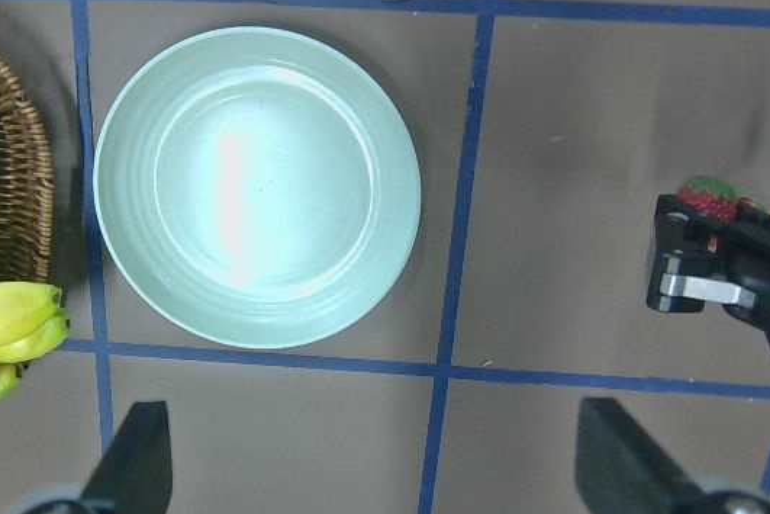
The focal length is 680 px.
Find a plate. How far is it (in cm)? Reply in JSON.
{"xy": [258, 185], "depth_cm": 42.4}
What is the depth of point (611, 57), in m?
0.393
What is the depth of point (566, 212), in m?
0.425
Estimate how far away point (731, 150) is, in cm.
40.6
